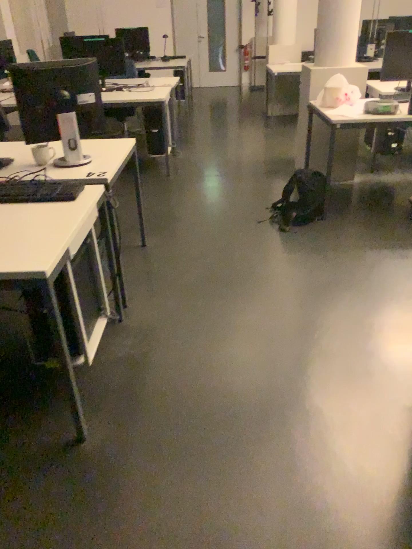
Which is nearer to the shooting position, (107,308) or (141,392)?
(141,392)

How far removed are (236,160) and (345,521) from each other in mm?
4057

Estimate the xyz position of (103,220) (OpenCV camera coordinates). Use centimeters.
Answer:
(-50, -23, 221)

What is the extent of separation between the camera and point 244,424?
1743 millimetres

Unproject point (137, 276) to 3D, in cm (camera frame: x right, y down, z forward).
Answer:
(-42, 5, 280)

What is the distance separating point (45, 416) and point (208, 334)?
83 cm

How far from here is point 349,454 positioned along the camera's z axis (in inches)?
63.2

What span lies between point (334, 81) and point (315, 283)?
1903mm

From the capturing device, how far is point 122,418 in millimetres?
1787

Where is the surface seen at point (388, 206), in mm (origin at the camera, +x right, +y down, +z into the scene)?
(1479, -506, 3646)

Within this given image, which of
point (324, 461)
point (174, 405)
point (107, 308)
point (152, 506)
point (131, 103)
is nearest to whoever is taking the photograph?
point (152, 506)

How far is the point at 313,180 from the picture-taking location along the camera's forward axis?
330 centimetres

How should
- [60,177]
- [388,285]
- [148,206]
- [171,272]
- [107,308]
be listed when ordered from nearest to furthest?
[60,177], [107,308], [388,285], [171,272], [148,206]

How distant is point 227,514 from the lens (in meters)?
1.43

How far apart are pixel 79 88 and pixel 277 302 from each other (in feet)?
4.96

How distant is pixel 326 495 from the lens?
1.47 meters

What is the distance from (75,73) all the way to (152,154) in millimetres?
2467

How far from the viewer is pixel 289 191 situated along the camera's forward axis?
3.30 metres

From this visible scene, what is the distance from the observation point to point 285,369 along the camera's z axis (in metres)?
2.01

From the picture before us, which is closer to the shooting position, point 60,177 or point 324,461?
point 324,461

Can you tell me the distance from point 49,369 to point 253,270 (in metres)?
1.35

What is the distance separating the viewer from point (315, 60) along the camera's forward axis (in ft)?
12.7

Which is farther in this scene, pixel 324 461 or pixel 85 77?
pixel 85 77
